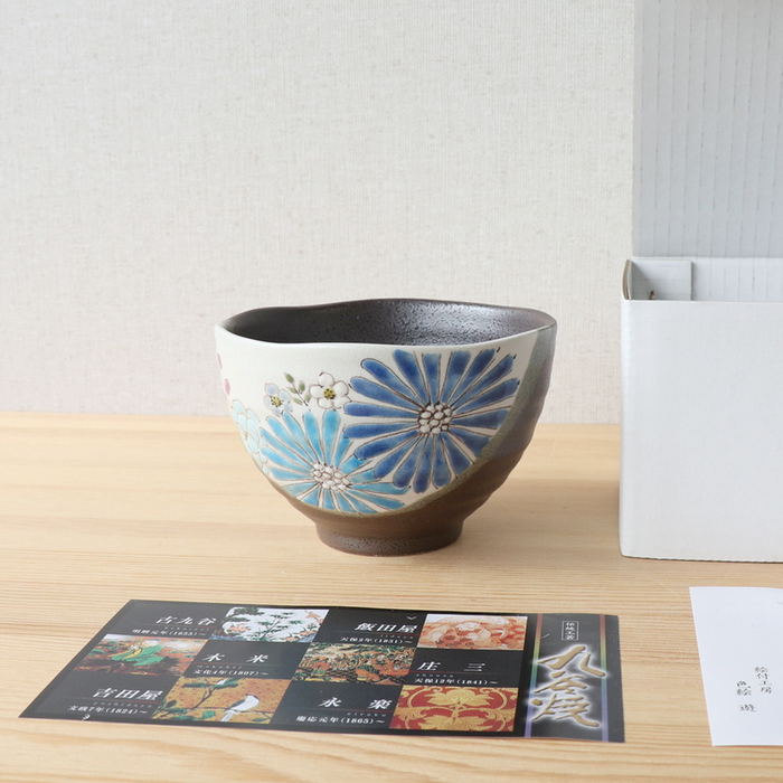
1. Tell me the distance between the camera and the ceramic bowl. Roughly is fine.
Approximately 48 cm.
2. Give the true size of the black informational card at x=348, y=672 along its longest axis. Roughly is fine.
I make the black informational card at x=348, y=672 about 17 cm.
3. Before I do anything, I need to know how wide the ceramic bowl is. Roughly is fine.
That'd be about 11 cm.
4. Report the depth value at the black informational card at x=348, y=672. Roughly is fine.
About 44 cm.
